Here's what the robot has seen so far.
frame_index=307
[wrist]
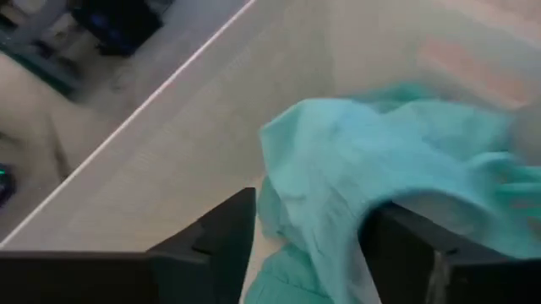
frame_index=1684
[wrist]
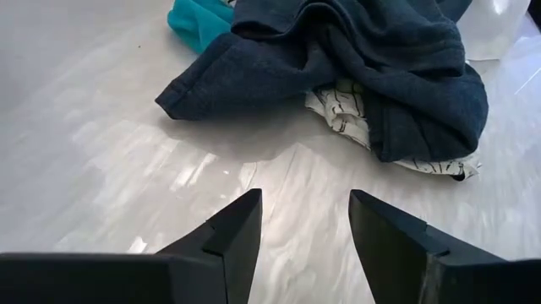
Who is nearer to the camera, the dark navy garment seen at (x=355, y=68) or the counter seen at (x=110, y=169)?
counter

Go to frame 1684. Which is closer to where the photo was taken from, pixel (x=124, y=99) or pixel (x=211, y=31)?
pixel (x=124, y=99)

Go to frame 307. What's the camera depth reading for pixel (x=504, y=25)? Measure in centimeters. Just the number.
16.2

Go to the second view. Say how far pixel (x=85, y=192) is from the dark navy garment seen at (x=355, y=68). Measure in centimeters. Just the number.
17.7

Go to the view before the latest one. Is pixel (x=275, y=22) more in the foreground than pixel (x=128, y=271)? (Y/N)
N

